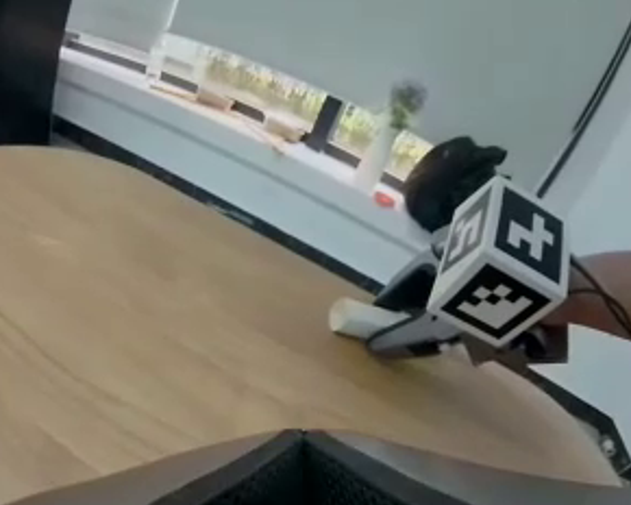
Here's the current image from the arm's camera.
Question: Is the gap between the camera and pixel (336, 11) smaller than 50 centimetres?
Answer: no

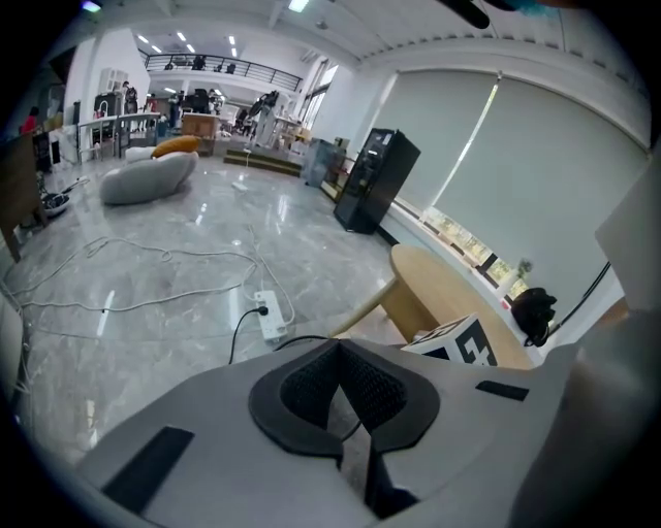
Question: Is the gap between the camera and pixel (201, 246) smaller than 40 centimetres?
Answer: no

